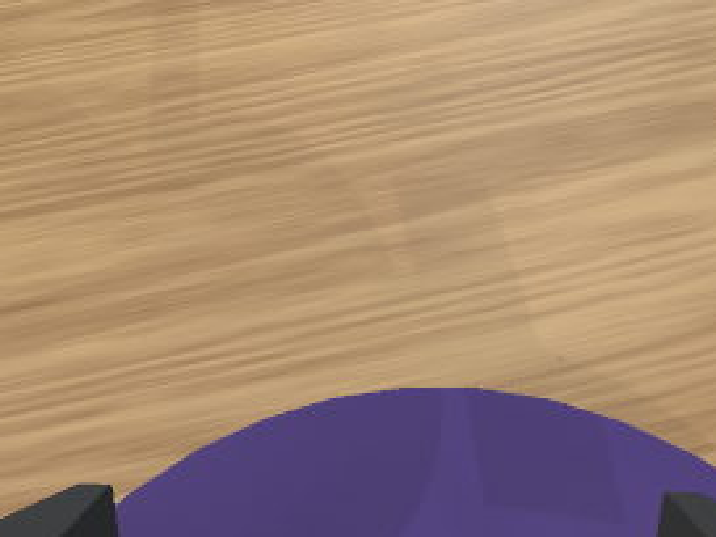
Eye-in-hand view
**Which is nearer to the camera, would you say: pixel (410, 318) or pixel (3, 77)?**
Pixel (410, 318).

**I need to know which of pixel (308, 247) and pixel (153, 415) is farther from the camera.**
Pixel (308, 247).

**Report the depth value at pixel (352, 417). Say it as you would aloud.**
Seven inches.

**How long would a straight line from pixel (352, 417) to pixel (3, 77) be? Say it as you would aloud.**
Eight inches.

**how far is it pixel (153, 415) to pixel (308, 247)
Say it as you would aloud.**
Three inches.

